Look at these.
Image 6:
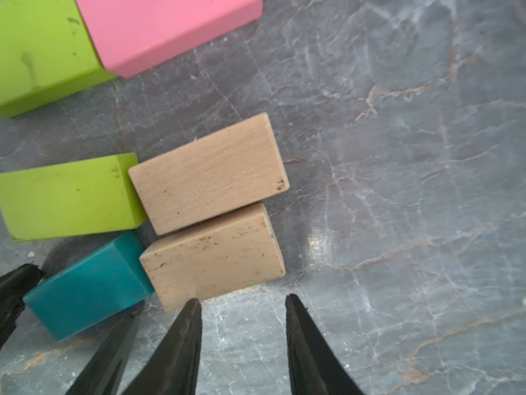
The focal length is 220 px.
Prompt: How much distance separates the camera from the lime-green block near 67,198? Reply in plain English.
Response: 8.7 cm from the camera.

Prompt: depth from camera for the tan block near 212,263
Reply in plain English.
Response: I'd say 9.7 cm.

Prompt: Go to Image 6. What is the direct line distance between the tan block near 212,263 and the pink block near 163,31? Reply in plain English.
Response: They're about 8.6 cm apart.

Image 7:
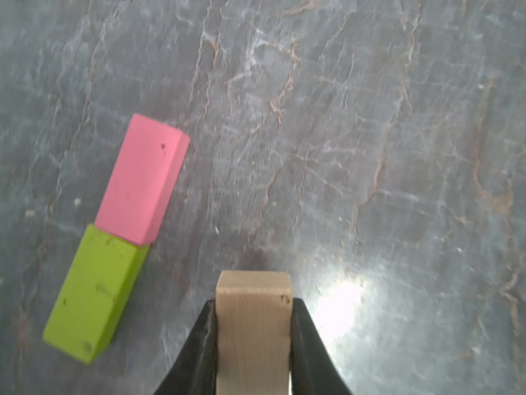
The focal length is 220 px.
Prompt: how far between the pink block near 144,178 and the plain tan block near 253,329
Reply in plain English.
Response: About 8.5 cm, straight-line.

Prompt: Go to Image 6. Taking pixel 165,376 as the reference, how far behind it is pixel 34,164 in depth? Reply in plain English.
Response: Pixel 34,164 is 3.8 cm farther back.

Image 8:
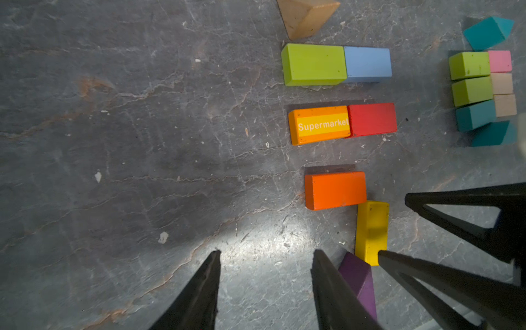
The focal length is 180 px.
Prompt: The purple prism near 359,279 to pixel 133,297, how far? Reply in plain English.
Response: Straight line: 18.6 cm.

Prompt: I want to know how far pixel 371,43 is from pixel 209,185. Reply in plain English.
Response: That's roughly 22.8 cm.

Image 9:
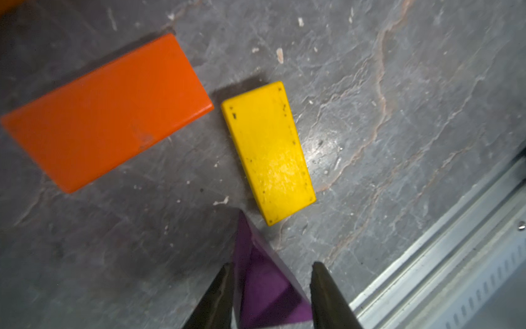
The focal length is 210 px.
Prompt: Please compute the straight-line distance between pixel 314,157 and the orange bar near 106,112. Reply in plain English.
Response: Close to 9.7 cm.

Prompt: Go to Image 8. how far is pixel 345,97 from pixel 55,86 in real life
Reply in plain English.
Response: They're about 23.7 cm apart.

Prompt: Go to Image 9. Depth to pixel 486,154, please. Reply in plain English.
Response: 16.4 cm, roughly.

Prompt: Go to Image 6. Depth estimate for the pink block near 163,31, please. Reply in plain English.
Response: Looks like 7.2 cm.

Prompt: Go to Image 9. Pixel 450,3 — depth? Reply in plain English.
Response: Maybe 12.6 cm.

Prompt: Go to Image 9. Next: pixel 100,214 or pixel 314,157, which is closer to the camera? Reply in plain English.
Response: Pixel 100,214 sits closer.

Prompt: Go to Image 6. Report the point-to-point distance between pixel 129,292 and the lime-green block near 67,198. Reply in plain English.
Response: ~4.9 cm

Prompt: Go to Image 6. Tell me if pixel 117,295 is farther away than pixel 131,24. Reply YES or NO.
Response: YES

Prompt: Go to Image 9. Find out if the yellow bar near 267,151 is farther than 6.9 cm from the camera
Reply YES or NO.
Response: YES

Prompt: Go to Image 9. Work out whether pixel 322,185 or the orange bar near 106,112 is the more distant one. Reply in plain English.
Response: Pixel 322,185 is farther.

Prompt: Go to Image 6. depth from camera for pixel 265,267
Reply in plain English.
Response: 9.7 cm from the camera.

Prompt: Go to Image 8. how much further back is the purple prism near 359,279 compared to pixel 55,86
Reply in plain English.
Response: Something like 4.8 cm.

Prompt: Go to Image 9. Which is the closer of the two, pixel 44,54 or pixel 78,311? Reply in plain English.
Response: I'd say pixel 44,54.

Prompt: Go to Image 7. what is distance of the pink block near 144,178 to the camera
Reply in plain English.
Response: Its depth is about 11.2 cm.

